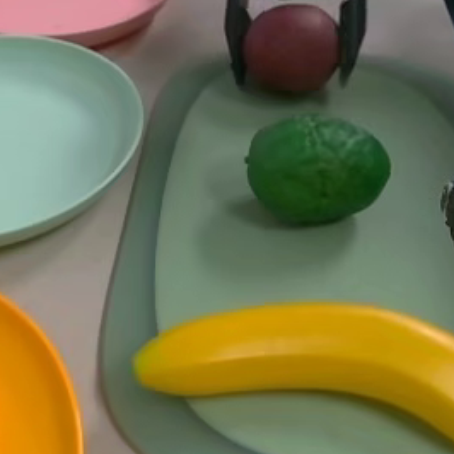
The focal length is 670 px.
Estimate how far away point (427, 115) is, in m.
0.414
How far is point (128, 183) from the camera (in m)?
0.370
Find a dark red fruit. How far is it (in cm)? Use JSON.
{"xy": [289, 50], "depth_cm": 40.3}
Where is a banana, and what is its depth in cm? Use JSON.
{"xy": [366, 350], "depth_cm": 25.2}
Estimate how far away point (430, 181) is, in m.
0.366
